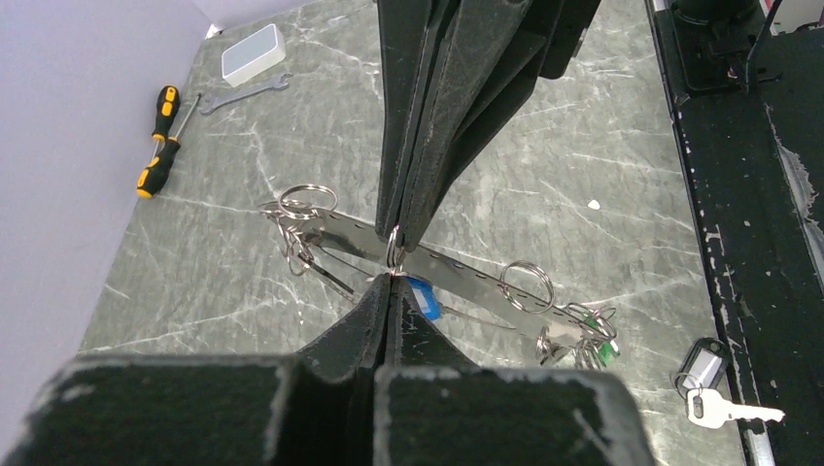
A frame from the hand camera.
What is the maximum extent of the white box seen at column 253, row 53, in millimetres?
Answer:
~112 mm
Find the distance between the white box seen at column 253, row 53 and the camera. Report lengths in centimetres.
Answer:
~64.9 cm
